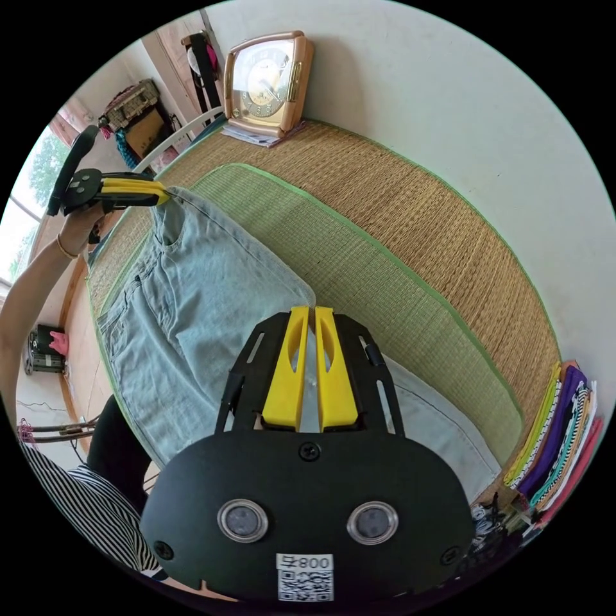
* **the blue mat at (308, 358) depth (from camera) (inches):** Not visible.
* **lens-to-coarser straw mat at (443, 218) distance (inches):** 13
* **green-edged woven mat pixel:** (359, 256)
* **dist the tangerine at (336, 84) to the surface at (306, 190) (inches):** Not in this picture.
